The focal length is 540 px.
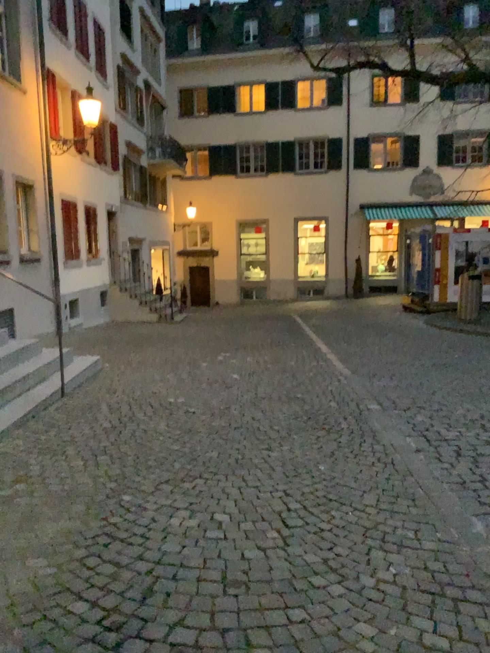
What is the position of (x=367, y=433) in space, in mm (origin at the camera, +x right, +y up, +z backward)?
(1072, -992, -4715)

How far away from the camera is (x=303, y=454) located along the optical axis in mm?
4223

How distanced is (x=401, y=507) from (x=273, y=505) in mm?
789

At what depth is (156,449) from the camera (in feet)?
13.9

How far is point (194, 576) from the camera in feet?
8.13

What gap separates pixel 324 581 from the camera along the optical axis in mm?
2506

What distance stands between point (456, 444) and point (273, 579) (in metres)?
2.51

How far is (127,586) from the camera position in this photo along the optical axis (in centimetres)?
238

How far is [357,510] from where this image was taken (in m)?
3.28

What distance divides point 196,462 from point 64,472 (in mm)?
925

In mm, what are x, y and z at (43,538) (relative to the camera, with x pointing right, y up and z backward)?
(-1027, -1121, -2783)

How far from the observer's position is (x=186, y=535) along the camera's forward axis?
2.86 metres

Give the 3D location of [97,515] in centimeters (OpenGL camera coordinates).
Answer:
(-83, -110, -306)

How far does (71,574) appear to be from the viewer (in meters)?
2.46

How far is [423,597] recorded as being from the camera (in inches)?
96.2
